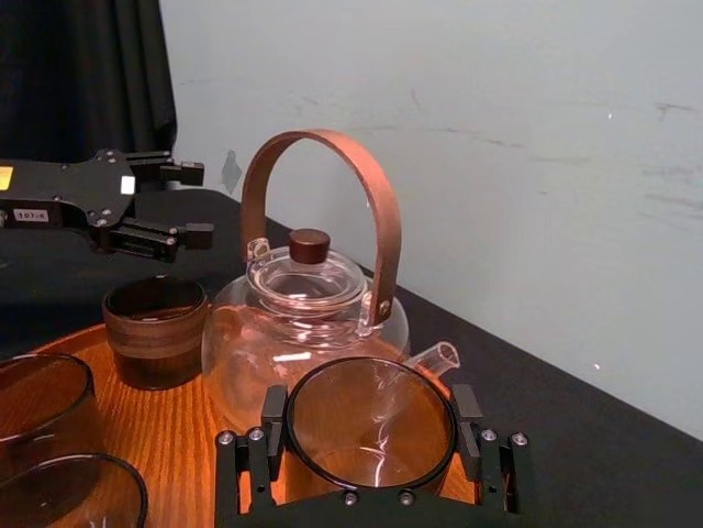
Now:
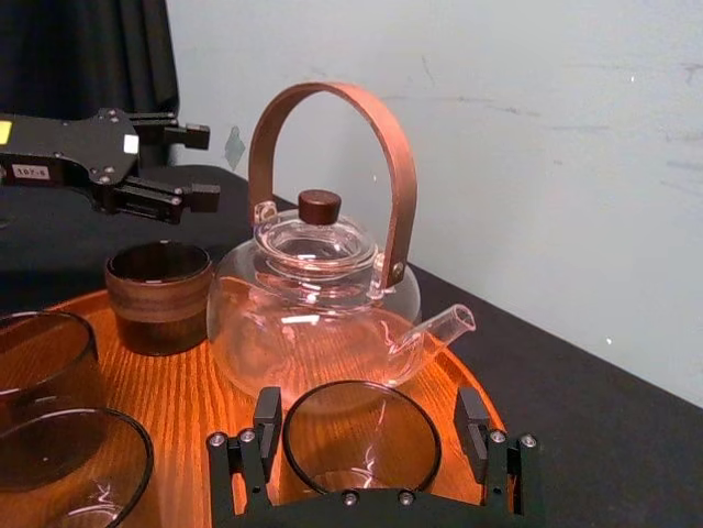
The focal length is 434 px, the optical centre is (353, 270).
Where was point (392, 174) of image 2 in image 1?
[377, 219]
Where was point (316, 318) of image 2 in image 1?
[308, 355]
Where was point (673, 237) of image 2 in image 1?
[654, 266]
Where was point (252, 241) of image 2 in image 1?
[245, 277]
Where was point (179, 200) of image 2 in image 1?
[174, 240]
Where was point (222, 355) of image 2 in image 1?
[217, 390]
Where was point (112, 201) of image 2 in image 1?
[109, 242]
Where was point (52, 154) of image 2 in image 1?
[51, 198]
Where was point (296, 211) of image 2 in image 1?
[287, 249]
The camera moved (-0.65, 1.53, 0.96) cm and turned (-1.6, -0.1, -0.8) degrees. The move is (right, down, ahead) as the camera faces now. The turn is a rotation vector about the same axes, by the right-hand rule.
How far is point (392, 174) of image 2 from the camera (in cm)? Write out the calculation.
Same point in image 1: (377, 219)
Lens distortion: small
With the camera's turn undone = (377, 219) rotated by (1.6, 0.1, 0.8) degrees = (379, 207)
Parallax in y = 207 − 174 = 33 px
Pixels from centre = 207 − 270 = -63 px
Depth = (focal length × move down − pixels from centre × move ahead) / parallax = (434 × 1.53 − (-63) × 0.96) / 33 = (664.02 − (-60.48)) / 33 = 724.5 / 33 = 22.0 cm
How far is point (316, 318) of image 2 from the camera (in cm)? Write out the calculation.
Same point in image 1: (308, 355)
Lens distortion: small
With the camera's turn undone = (308, 355) rotated by (1.6, 0.1, 0.8) degrees = (308, 342)
Parallax in y = 342 − 318 = 24 px
Pixels from centre = 342 − 270 = 72 px
Depth = (focal length × move down − pixels from centre × move ahead) / parallax = (434 × 1.53 − 72 × 0.96) / 24 = (664.02 − 69.12) / 24 = 594.9 / 24 = 24.8 cm
